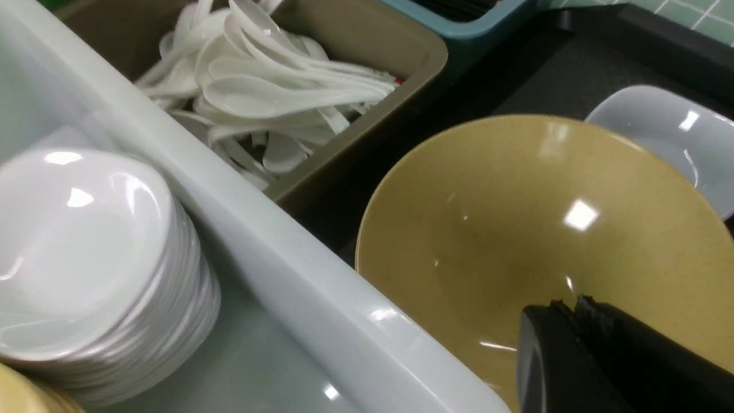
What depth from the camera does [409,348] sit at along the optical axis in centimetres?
22.8

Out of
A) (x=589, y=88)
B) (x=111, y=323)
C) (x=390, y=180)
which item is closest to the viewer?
(x=111, y=323)

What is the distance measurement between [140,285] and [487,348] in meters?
0.226

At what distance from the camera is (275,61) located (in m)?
0.450

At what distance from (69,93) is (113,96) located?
90 mm

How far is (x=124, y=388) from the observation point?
31.2 cm

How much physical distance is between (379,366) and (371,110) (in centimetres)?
19.2

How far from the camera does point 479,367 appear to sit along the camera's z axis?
1.110ft

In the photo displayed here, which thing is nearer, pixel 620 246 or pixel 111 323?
pixel 111 323

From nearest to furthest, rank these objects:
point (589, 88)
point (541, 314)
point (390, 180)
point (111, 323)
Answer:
point (541, 314) < point (111, 323) < point (390, 180) < point (589, 88)

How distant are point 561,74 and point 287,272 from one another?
0.366 metres

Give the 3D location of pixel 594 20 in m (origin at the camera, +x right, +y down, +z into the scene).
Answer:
(0.222, -0.190, 0.513)

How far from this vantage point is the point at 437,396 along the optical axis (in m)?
0.217

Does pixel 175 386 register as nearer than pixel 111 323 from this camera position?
No

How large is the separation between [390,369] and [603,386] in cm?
16.4

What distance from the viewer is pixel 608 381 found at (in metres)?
0.087

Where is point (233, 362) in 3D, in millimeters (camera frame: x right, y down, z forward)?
(-98, 108, 374)

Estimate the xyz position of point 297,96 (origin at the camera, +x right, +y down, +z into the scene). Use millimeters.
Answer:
(-59, -97, 430)

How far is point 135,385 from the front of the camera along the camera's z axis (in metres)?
0.316

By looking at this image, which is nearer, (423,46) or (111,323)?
(111,323)

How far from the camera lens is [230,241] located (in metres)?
0.312

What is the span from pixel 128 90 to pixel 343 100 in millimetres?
163

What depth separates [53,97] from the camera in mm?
433
